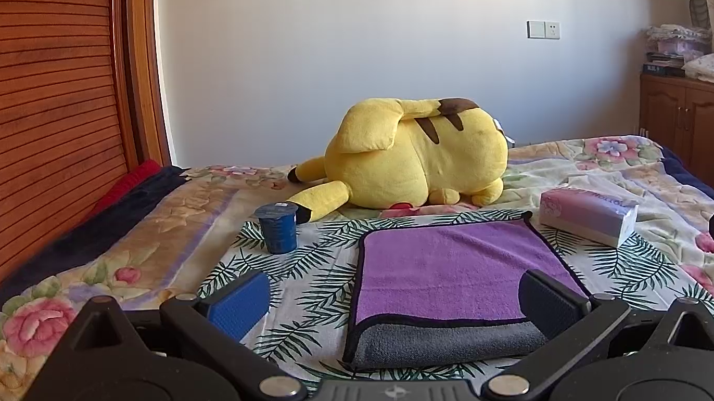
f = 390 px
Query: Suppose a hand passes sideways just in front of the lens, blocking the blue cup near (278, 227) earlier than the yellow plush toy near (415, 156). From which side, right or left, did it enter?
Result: left
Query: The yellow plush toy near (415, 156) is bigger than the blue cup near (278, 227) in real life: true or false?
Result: true
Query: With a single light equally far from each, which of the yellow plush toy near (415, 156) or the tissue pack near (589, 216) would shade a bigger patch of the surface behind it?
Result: the yellow plush toy
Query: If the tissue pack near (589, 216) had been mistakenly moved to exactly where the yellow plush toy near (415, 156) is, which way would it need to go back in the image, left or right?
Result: right
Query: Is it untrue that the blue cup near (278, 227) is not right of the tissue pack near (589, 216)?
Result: no
